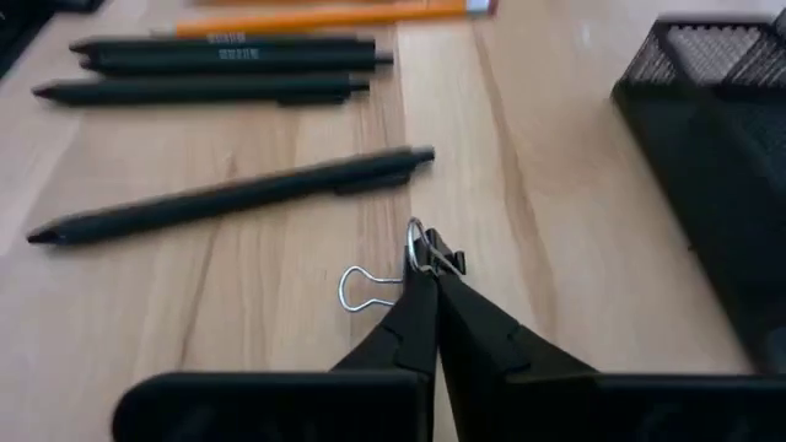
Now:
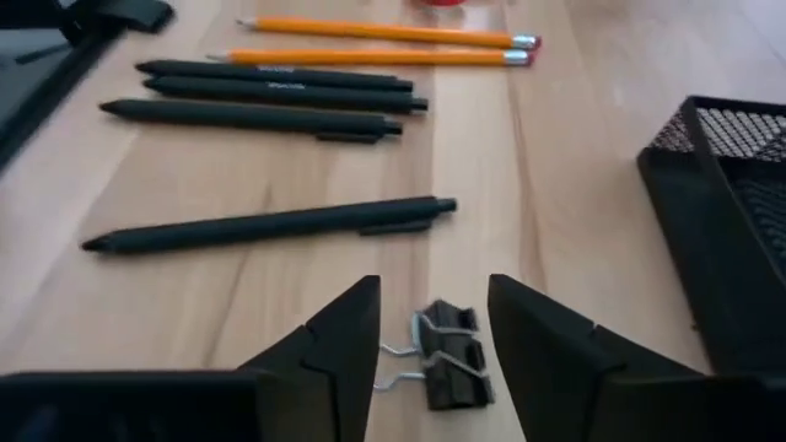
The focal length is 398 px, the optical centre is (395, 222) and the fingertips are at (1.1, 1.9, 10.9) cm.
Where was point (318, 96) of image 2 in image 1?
[275, 61]
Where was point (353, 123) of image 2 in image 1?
[315, 85]
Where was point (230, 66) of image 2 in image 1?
[175, 40]
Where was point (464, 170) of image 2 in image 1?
[438, 120]
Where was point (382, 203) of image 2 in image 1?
[356, 160]
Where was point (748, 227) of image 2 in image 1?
[739, 145]
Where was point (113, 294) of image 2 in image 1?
[71, 286]
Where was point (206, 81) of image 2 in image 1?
[151, 57]
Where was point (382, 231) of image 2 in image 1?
[358, 189]
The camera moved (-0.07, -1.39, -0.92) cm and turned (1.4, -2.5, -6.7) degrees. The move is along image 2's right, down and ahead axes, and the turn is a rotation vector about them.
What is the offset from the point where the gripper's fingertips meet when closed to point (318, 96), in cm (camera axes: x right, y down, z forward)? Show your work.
Same point in image 1: (275, 61)
Lens distortion: small
Without the rotation = (275, 61) rotated by (-1.4, 2.5, 6.7) degrees = (313, 62)
Shift in y = 62 - 96 = -34 px
Pixels from centre = 62 - 222 = -160 px
Depth = (focal length * move down - pixels from centre * move ahead) / shift = (398 * (-1.39) - (-160) * (-0.92)) / (-34) = (-553.22 - 147.2) / (-34) = -700.42 / (-34) = 20.6 cm
Right of the camera = (x - centre x) * depth / focal length = (318 - 395) * 20.6 / 398 = -4.0 cm
Down from the camera = (y - centre y) * depth / focal length = (96 - 222) * 20.6 / 398 = -6.5 cm
Offset = (right, down, depth) - fingertips = (-4.0, -6.5, 20.6) - (1.1, 1.9, 10.9) = (-5.1, -8.4, 9.7) cm
Is that point where the fingertips would close? no
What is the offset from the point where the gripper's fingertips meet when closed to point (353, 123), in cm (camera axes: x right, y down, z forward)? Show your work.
Same point in image 1: (315, 85)
Lens distortion: small
Without the rotation = (315, 85) rotated by (-1.4, 2.5, 6.7) degrees = (349, 89)
Shift in y = 89 - 123 = -34 px
Pixels from centre = 89 - 222 = -133 px
Depth = (focal length * move down - pixels from centre * move ahead) / shift = (398 * (-1.39) - (-133) * (-0.92)) / (-34) = (-553.22 - 122.36) / (-34) = -675.58 / (-34) = 19.9 cm
Right of the camera = (x - centre x) * depth / focal length = (353 - 395) * 19.9 / 398 = -2.1 cm
Down from the camera = (y - centre y) * depth / focal length = (123 - 222) * 19.9 / 398 = -5.0 cm
Offset = (right, down, depth) - fingertips = (-2.1, -5.0, 19.9) - (1.1, 1.9, 10.9) = (-3.2, -6.9, 9.0) cm
Is that point where the fingertips would close? no
